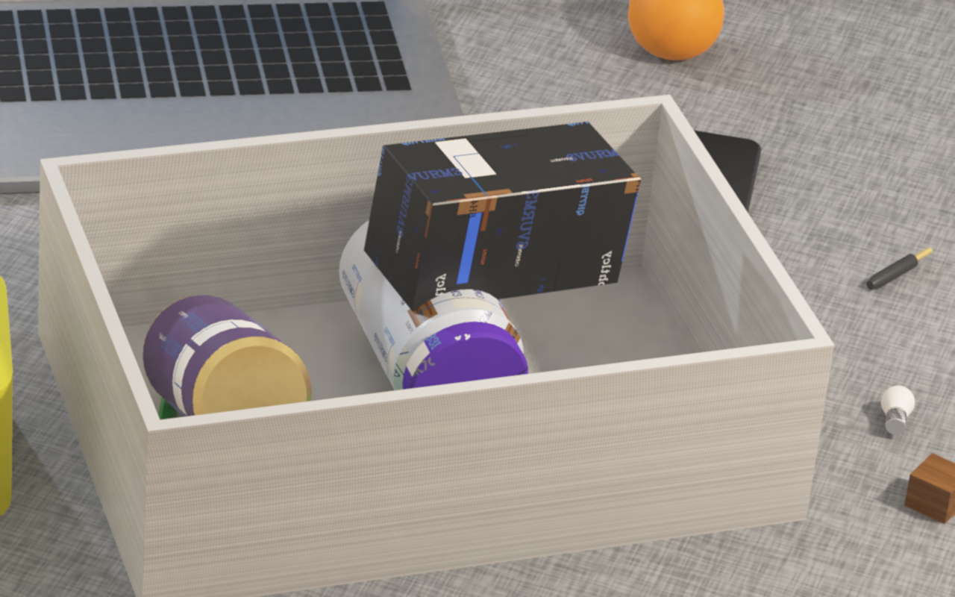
How far away from the viewer does the block at (932, 489) sit? A rough figure will do.
Answer: about 2.1 metres
Less than 3.7 metres between the lens and the box at (501, 213)?
Answer: yes
Of the can at (219, 360) and the surface at (214, 124), which has the smaller depth?
Answer: the can at (219, 360)
Distance from camera: which is greater, the surface at (219, 271) or the surface at (801, 10)?
Answer: the surface at (801, 10)
Quick one: depth of the surface at (703, 240)? A rough figure will do.
Answer: about 2.2 metres
